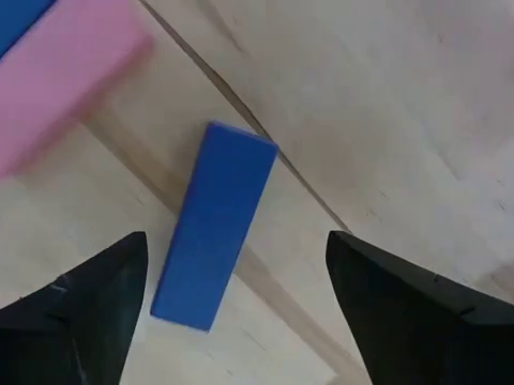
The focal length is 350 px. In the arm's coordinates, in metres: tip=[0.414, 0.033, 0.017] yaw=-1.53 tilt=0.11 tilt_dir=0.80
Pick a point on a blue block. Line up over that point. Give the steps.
Blue block: pixel (214, 224)
Going straight down, the gripper lands at: (245, 232)
Offset right in the image ≈ -0.011 m
Offset up in the image ≈ 0.003 m
Image right, in the arm's axes = (cos(yaw), sin(yaw)) = (cos(-1.53), sin(-1.53)) = (0.041, -0.999)
Image up, in the arm's axes = (-sin(yaw), cos(yaw)) = (0.999, 0.041)
Move = offset right × image right + offset up × image up = -0.011 × (0.041, -0.999) + 0.003 × (0.999, 0.041) = (0.003, 0.011) m
Target = tip + move = (0.414, 0.033) + (0.003, 0.011) = (0.417, 0.044) m
Length of the move = √(0.003² + 0.011²) = 0.011 m
Lined up before the move (within 0.02 m)? 0.011 < 0.02, so yes
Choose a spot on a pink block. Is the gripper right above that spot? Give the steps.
Pink block: pixel (43, 96)
Going straight down, the gripper lands at: (245, 232)
Offset right in the image ≈ -0.065 m
Offset up in the image ≈ 0.046 m
Image right, in the arm's axes = (cos(yaw), sin(yaw)) = (cos(-1.53), sin(-1.53)) = (0.041, -0.999)
Image up, in the arm's axes = (-sin(yaw), cos(yaw)) = (0.999, 0.041)
Move = offset right × image right + offset up × image up = -0.065 × (0.041, -0.999) + 0.046 × (0.999, 0.041) = (0.043, 0.067) m
Target = tip + move = (0.414, 0.033) + (0.043, 0.067) = (0.457, 0.100) m
Length of the move = √(0.043² + 0.067²) = 0.080 m
Lined up (within 0.02 m)? 0.080 ≥ 0.02, so no
